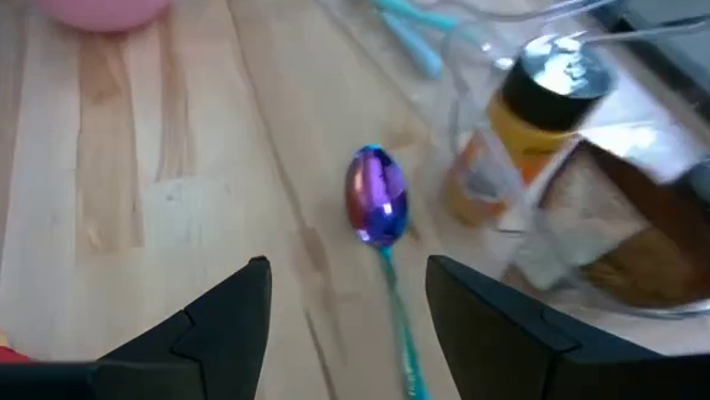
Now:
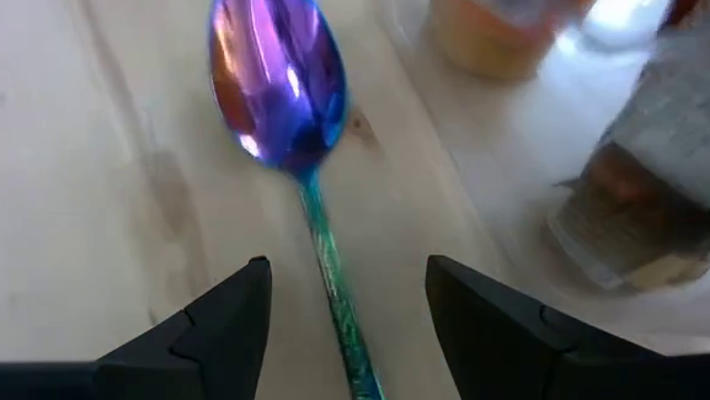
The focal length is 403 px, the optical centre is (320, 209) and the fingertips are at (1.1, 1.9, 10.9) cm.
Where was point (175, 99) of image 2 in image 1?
[316, 201]
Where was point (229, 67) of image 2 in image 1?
[359, 195]
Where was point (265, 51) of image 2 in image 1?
[377, 191]
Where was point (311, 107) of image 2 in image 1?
[392, 215]
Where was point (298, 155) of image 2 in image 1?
[383, 239]
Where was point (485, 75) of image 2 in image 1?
[469, 222]
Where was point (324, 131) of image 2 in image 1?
[395, 227]
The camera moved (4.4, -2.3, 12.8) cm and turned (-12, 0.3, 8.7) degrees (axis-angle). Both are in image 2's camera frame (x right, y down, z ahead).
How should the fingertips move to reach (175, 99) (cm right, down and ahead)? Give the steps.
Same point in image 1: (316, 201)
Lens distortion: small
Corrected for the turn = (316, 201) rotated by (12, -0.3, -8.7) degrees = (306, 116)
Parallax in x = 306 − 175 = 131 px
Pixels from centre = 306 − 320 = -14 px
Depth = (focal length × move right − pixels from centre × move ahead) ÷ parallax = (403 × 4.4 − (-14) × 12.8) ÷ 131 = (1773.2 − (-179.2)) ÷ 131 = 1952.4 ÷ 131 = 14.9 cm
Right of the camera = (x − centre x) × depth ÷ focal length = (175 − 320) × 14.9 ÷ 403 = -5.4 cm
Down from the camera = (y − centre y) × depth ÷ focal length = (99 − 209) × 14.9 ÷ 403 = -4.1 cm
From the fingertips = (right, down, depth) − fingertips = (-5.4, -4.1, 14.9) − (1.1, 1.9, 10.9) = (-6.5, -6.0, 4.0) cm
Between the fingers? no
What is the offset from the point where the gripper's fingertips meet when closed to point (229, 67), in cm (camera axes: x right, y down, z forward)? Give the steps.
Same point in image 1: (359, 195)
Lens distortion: small
Corrected for the turn = (359, 195) rotated by (12, -0.3, -8.7) degrees = (349, 103)
Parallax in x = 349 − 229 = 120 px
Pixels from centre = 349 − 320 = 29 px
Depth = (focal length × move right − pixels from centre × move ahead) ÷ parallax = (403 × 4.4 − 29 × 12.8) ÷ 120 = (1773.2 − 371.2) ÷ 120 = 1402 ÷ 120 = 11.7 cm
Right of the camera = (x − centre x) × depth ÷ focal length = (229 − 320) × 11.7 ÷ 403 = -2.6 cm
Down from the camera = (y − centre y) × depth ÷ focal length = (67 − 209) × 11.7 ÷ 403 = -4.1 cm
From the fingertips = (right, down, depth) − fingertips = (-2.6, -4.1, 11.7) − (1.1, 1.9, 10.9) = (-3.7, -6.0, 0.8) cm
Between the fingers? no
